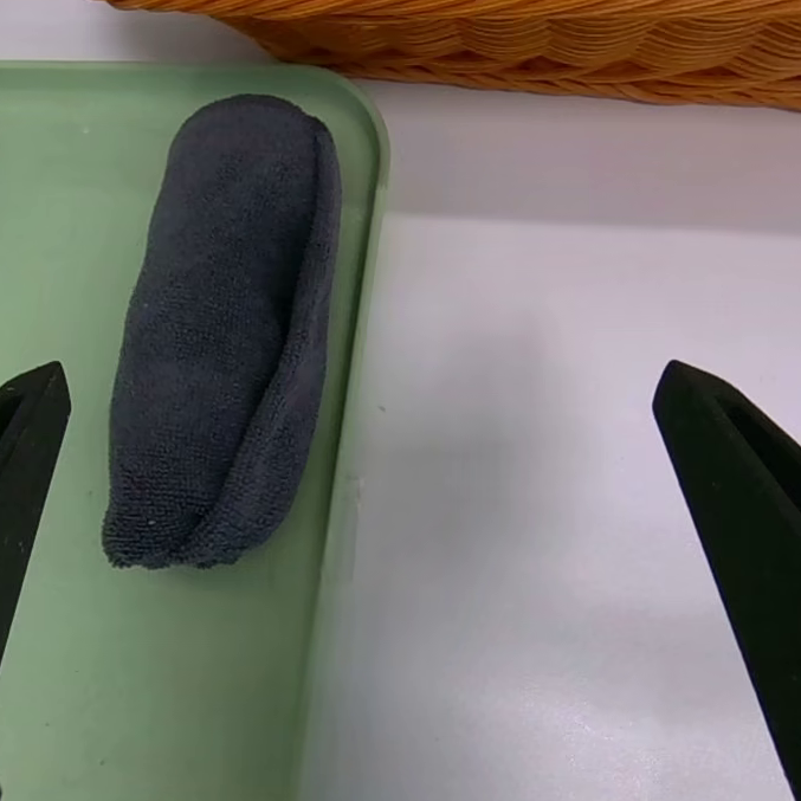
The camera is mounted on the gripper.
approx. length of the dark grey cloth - 4.9 inches
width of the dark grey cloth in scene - 2.1 inches
